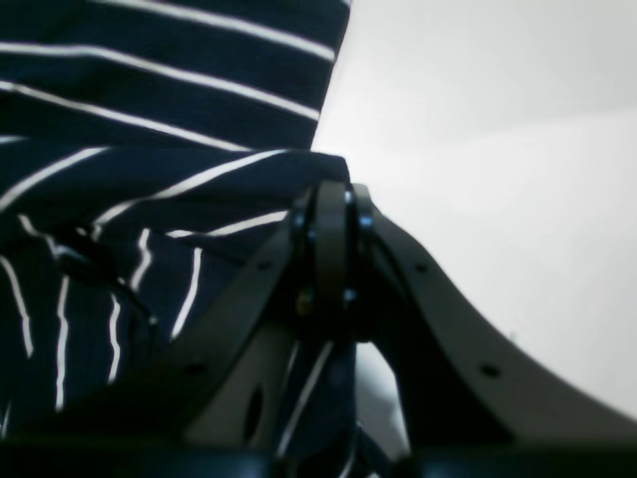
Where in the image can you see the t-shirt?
[81,200]

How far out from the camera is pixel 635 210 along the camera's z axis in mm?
185

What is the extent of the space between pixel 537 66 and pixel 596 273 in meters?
0.117

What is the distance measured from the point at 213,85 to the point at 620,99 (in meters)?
0.204

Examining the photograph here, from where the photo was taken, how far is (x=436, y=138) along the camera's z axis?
18.6 cm

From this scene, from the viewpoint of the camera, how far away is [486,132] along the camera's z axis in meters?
0.183

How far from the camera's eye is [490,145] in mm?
184

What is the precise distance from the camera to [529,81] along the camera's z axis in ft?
0.578

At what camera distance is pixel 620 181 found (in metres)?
0.183

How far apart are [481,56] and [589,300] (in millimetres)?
146

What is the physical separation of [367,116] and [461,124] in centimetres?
4.8

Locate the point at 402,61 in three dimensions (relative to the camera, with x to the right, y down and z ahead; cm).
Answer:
(4.3, -9.0, 18.1)

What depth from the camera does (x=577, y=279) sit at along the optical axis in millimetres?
194

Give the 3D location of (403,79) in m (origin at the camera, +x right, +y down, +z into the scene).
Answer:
(0.044, -0.081, 0.182)

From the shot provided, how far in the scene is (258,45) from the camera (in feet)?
0.621
